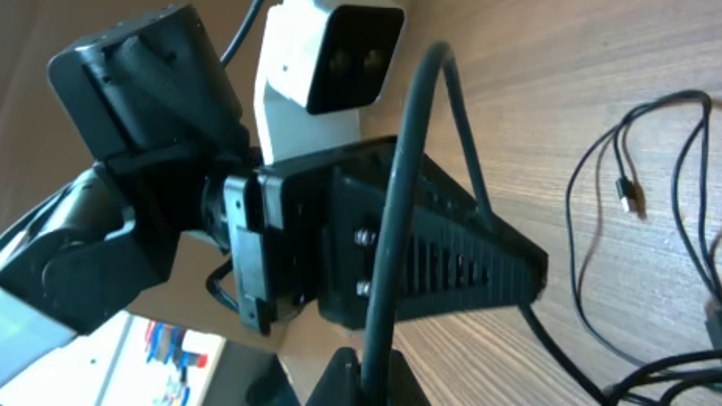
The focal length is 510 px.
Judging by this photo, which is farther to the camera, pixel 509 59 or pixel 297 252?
pixel 509 59

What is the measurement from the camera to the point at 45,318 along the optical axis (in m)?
0.256

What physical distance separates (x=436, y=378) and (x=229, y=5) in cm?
72.1

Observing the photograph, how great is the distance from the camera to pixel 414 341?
1.991 feet

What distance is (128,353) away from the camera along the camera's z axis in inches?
90.96

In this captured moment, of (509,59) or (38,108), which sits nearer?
(509,59)

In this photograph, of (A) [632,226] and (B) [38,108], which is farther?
(B) [38,108]

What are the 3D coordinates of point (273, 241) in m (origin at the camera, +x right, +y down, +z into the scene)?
(-0.031, 0.014, 0.183)

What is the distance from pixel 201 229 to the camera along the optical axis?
0.820ft

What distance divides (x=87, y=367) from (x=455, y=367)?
228.0 centimetres

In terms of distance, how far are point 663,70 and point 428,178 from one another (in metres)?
0.329

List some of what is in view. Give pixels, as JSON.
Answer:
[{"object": "cable", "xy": [408, 175]}]

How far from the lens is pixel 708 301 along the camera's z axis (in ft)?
1.041

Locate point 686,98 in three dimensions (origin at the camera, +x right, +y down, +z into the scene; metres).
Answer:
(0.251, -0.080, 0.377)

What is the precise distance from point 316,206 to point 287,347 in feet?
2.857

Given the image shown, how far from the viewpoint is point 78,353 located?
2.283 m

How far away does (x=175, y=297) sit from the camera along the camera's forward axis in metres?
0.934

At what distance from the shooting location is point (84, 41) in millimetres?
221
